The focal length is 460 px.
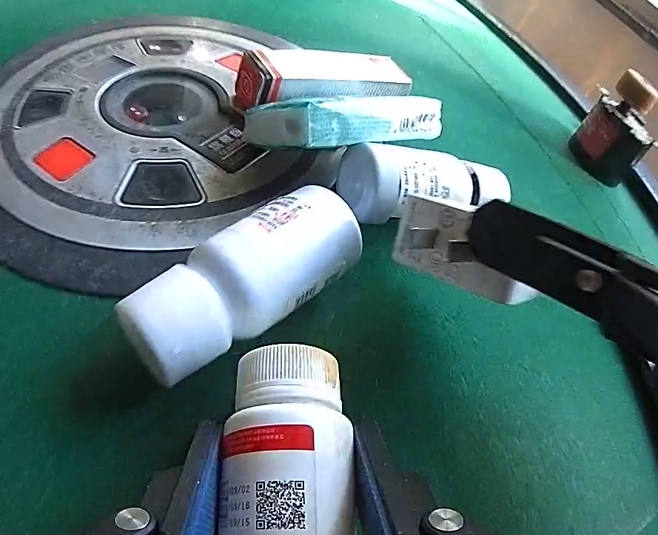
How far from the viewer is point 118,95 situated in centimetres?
21.0

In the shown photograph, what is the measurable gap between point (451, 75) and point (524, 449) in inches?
11.62

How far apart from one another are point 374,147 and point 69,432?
0.500 ft

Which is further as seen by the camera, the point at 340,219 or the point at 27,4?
the point at 27,4

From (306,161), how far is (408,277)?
0.074 m

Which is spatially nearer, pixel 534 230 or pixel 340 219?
pixel 534 230

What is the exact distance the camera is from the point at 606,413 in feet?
0.607

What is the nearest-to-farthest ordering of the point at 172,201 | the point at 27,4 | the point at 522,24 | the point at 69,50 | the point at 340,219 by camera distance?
the point at 340,219 → the point at 172,201 → the point at 69,50 → the point at 27,4 → the point at 522,24

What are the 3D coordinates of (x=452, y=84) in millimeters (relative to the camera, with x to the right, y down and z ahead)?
(99, -146, 333)

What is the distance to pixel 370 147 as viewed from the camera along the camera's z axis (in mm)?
181

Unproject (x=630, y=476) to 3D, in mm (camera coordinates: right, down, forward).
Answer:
(149, 93, 168)

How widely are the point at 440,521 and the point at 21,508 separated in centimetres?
11.3

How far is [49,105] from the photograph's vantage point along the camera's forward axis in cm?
19.3

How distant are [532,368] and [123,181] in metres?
0.194

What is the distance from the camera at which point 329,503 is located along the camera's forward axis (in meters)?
0.091

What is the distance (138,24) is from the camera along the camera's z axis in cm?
26.4

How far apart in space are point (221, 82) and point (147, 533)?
23.2cm

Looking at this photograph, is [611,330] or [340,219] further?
[340,219]

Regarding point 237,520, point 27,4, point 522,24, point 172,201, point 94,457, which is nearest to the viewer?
point 237,520

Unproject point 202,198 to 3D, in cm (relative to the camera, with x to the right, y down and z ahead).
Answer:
(-5.2, -2.9, 18.2)

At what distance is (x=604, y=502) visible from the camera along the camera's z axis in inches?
6.12

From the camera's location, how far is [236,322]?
13.0 centimetres

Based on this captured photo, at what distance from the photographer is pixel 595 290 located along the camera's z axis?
9.9 centimetres
